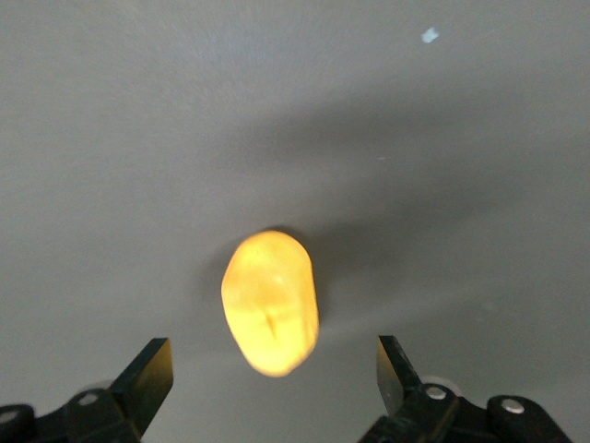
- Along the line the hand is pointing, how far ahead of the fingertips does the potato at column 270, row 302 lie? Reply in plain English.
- In the gripper's forward direction, the gap from the tips to the potato at column 270, row 302 measures 1.8 in.
